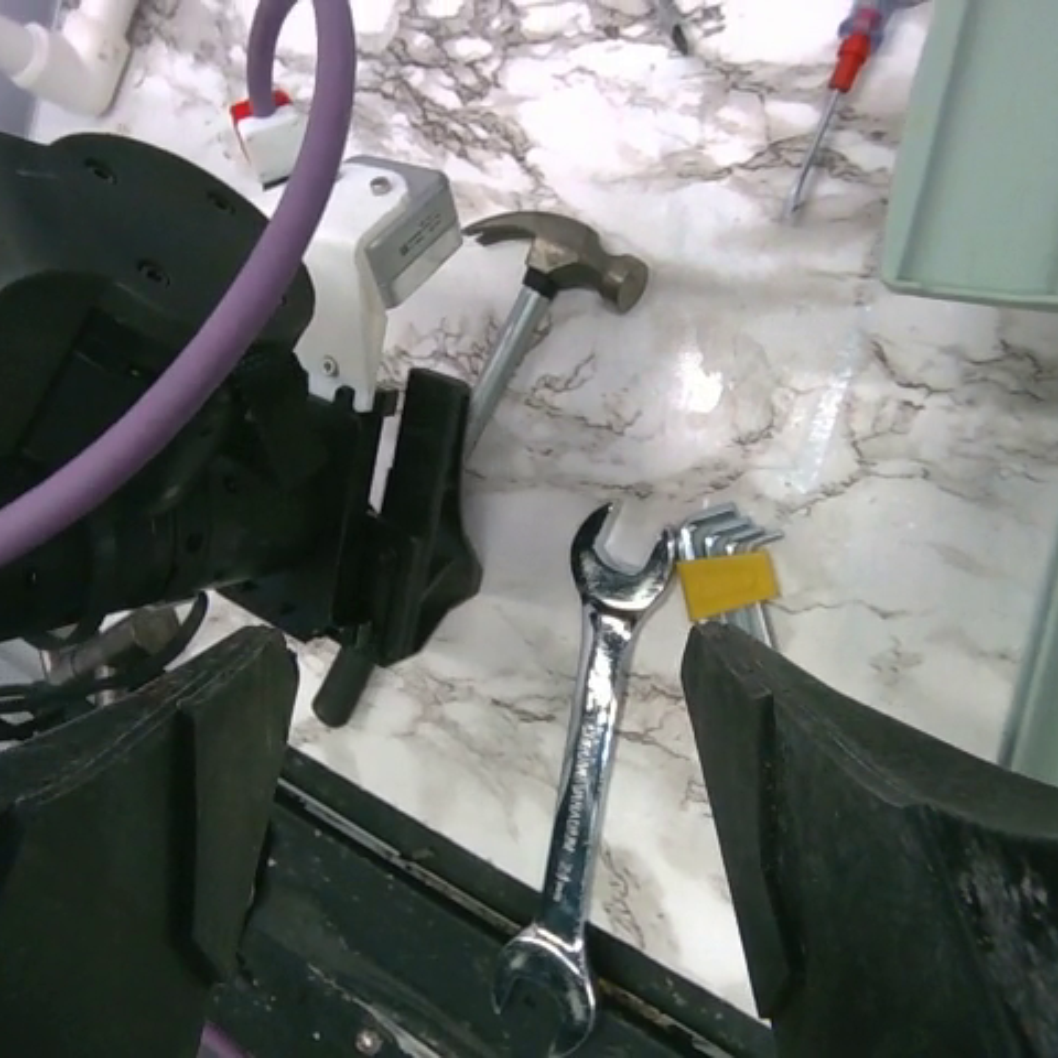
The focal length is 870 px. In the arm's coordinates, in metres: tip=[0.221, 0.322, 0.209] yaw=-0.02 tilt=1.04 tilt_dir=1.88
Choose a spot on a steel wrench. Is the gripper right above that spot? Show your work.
Steel wrench: pixel (589, 752)
Spot straight below the gripper: (761, 624)
Gap right in the picture ≈ -0.068 m
Gap up in the picture ≈ -0.050 m
Picture right, in the arm's axes = (cos(yaw), sin(yaw)) = (cos(-0.02), sin(-0.02)) = (1.000, -0.020)
Picture up, in the arm's axes = (-sin(yaw), cos(yaw)) = (0.020, 1.000)
Move = gap right * picture right + gap up * picture up = -0.068 * (1.000, -0.020) + (-0.050) * (0.020, 1.000) = (-0.069, -0.049) m
New position = tip + move = (0.221, 0.322) + (-0.069, -0.049) = (0.152, 0.273) m
Distance to move = sqrt((-0.069)^2 + (-0.049)^2) = 0.085 m
Lined up (within 0.02 m)? 0.085 >= 0.02, so no
